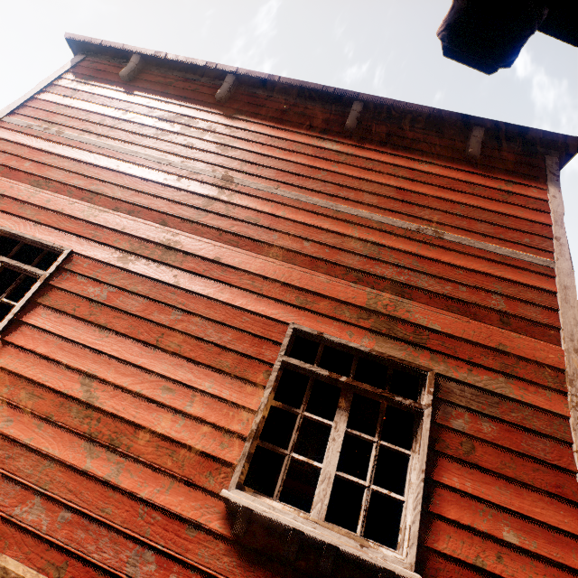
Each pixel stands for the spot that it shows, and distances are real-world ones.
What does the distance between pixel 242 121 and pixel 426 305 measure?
12.4 ft

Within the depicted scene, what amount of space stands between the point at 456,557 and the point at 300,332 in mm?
2007

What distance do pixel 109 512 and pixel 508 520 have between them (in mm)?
2998

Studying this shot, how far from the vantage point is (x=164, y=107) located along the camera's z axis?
4562 millimetres

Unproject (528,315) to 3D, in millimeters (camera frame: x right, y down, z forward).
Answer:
(2462, 274, 2967)

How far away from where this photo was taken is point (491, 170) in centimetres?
400

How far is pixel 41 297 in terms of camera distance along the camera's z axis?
9.78 feet

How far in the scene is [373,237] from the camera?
3420 millimetres

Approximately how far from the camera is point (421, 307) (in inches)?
118

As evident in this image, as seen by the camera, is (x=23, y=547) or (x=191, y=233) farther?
(x=191, y=233)

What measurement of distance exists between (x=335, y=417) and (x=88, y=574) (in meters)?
2.06

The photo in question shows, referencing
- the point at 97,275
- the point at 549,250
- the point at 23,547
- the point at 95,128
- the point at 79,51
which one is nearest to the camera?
the point at 23,547

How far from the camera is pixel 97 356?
2.72 meters

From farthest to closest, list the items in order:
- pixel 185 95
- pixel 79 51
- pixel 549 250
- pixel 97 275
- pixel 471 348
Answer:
pixel 79 51 → pixel 185 95 → pixel 549 250 → pixel 97 275 → pixel 471 348

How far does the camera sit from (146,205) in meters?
3.59

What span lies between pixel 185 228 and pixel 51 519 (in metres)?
2.82

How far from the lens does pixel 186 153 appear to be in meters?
4.07

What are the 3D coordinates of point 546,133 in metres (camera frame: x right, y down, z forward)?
(3.58, -2.16, 4.01)

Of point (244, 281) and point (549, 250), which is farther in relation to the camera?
point (549, 250)

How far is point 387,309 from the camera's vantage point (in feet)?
9.75

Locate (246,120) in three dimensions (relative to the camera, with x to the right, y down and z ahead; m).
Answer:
(-0.66, -2.59, 4.45)

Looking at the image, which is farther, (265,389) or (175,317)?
(175,317)

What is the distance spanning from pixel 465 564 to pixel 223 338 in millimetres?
2518
